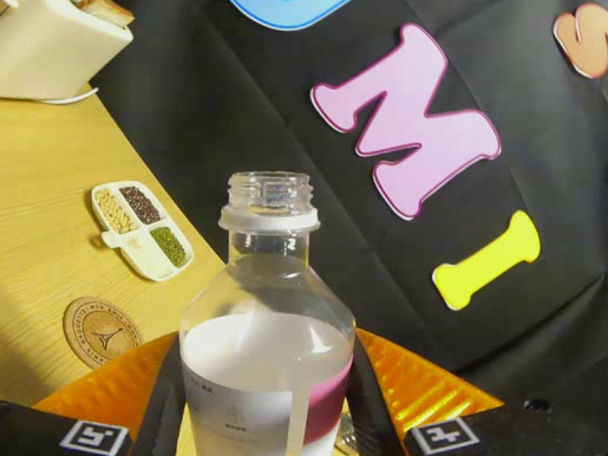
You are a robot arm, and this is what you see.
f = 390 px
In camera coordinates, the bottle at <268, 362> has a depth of 10.6 centimetres.
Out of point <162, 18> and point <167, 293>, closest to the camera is point <167, 293>.
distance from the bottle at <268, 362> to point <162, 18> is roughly 77.7 centimetres
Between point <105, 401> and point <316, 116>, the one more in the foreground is point <105, 401>.
